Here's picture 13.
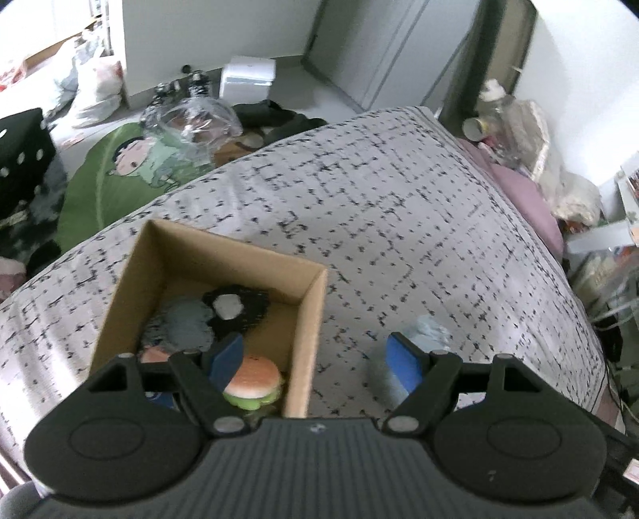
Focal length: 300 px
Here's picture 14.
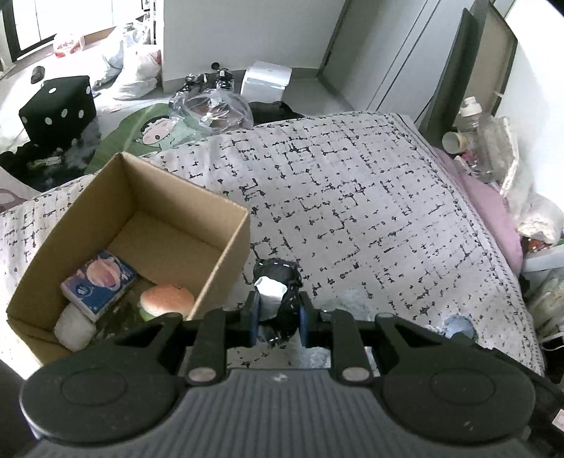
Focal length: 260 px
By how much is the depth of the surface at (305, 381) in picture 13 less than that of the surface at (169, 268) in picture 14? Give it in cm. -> 7
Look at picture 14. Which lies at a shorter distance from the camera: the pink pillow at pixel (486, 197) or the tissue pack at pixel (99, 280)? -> tissue pack
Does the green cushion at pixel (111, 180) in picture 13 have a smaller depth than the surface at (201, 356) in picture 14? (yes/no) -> No
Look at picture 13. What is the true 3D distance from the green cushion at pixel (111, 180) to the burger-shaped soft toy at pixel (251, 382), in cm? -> 89
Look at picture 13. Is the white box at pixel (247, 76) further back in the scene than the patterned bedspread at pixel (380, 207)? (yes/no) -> Yes
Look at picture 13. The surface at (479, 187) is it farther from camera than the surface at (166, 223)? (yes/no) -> Yes
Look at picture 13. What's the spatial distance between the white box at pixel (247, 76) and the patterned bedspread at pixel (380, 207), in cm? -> 91
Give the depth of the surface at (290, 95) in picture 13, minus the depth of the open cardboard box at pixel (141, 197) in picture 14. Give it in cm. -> 90
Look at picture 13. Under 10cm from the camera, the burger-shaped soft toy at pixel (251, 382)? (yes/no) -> No
